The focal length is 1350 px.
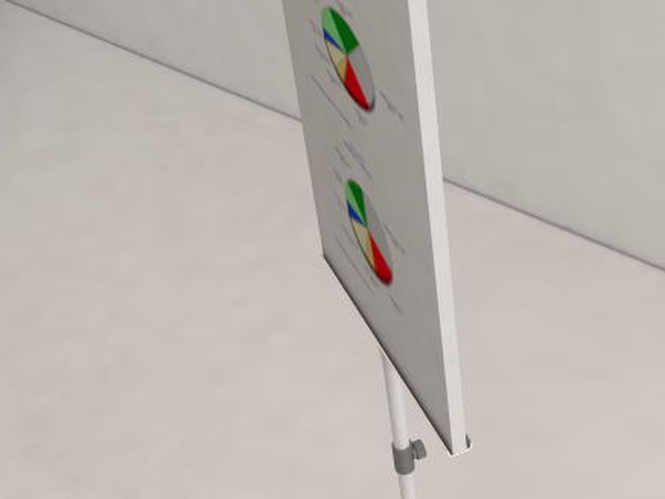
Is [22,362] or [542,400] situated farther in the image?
[22,362]

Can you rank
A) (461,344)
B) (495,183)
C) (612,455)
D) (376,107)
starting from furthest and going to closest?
(495,183)
(461,344)
(612,455)
(376,107)

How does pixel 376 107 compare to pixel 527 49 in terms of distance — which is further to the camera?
pixel 527 49

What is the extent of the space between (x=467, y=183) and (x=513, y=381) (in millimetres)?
985

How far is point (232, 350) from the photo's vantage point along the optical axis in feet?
14.0

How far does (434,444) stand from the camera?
12.6 ft

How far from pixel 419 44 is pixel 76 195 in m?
3.31

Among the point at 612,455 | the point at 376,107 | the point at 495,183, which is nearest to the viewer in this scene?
the point at 376,107

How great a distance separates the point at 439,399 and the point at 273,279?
7.09 ft

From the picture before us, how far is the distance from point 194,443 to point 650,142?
1.64 meters

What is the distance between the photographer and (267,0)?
500 centimetres

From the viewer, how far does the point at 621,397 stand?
3.90 m

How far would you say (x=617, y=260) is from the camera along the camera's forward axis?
4379 mm

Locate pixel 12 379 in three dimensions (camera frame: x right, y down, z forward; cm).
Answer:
(-100, 41, 430)

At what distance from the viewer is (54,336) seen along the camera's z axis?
14.6 ft

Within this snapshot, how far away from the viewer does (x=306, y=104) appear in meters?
2.64

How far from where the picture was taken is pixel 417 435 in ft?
12.8

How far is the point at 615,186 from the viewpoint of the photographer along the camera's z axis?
427 cm

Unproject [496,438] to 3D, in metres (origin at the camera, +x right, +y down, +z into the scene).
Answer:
(0.47, 0.54, 3.84)

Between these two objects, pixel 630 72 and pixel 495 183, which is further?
pixel 495 183

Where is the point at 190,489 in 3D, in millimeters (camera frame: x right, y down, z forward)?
(-397, 675, 3845)

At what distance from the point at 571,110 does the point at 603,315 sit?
2.14 feet

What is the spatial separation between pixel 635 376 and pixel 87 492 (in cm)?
162
